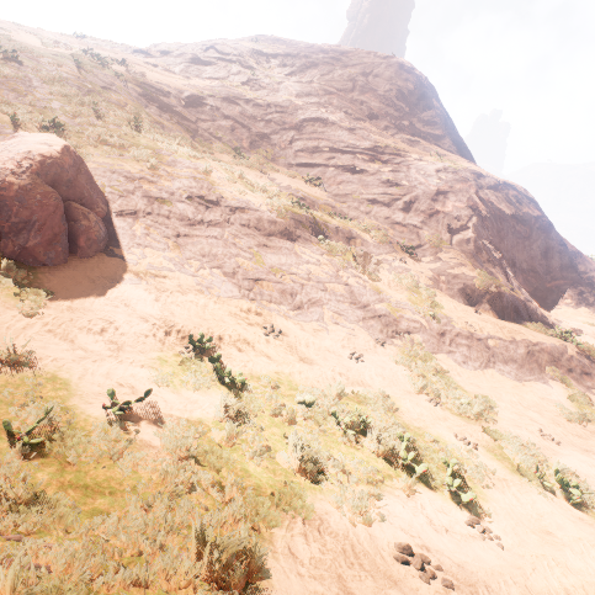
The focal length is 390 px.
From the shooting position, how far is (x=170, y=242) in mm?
12137

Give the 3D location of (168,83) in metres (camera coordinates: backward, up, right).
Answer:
(-24.77, 14.46, -8.71)

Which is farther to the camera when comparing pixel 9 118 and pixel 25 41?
pixel 25 41

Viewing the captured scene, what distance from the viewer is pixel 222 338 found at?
1003cm

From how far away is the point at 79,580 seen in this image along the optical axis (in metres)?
3.17

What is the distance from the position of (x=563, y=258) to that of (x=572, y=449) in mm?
22594

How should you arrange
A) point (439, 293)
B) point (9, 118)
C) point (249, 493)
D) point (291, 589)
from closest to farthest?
point (291, 589), point (249, 493), point (9, 118), point (439, 293)

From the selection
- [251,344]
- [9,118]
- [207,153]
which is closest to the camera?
[251,344]

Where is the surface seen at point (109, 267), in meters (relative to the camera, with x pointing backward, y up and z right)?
(-10.23, 0.82, -5.06)

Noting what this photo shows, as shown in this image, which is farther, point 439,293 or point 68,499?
point 439,293

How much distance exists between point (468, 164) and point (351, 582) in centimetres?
3113

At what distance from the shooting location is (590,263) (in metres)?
30.8

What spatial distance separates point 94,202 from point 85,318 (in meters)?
4.42

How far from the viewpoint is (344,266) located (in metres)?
15.9

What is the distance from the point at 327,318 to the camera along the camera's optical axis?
1339 centimetres

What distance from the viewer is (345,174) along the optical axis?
78.5ft

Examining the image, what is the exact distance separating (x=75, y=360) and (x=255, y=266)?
7.07m

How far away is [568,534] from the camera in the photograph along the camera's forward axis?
788 cm

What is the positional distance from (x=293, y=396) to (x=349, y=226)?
11890mm

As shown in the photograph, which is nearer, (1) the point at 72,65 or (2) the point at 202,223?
(2) the point at 202,223

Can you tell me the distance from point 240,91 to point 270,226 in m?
18.9

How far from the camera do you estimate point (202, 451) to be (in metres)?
6.12

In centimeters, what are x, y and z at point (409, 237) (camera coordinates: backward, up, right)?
(-2128, 332, 594)
